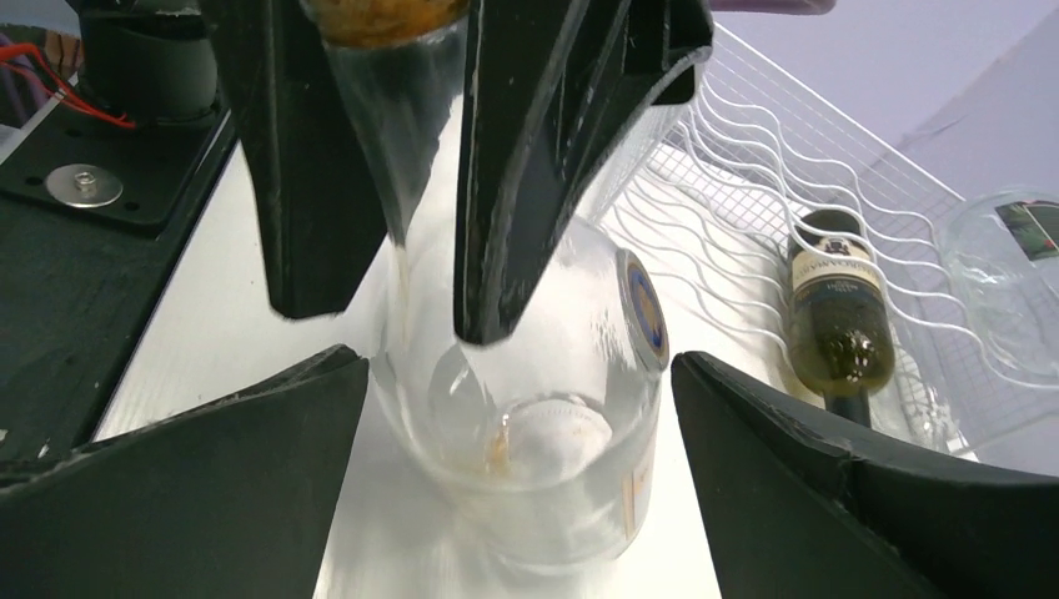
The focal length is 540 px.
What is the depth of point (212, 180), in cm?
31.5
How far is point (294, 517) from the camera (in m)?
0.103
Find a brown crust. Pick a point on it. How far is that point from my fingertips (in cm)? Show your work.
Where the fingertips would meet: at (516, 363), depth ≈ 14.9 cm
Brown crust: at (351, 30), depth ≈ 8.4 cm
Ahead = object depth - fingertip depth = 8.4 - 14.9 = -6.5 cm
Right of the fingertips ≈ -2.5 cm
Down from the fingertips ≈ -6.0 cm
Distance = √(ahead² + right² + down²) = √((-6.5)² + (-2.5)² + (-6.0)²) = 9.2 cm
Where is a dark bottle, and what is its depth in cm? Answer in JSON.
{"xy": [839, 343], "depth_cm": 41.8}
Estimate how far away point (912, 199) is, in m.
0.522
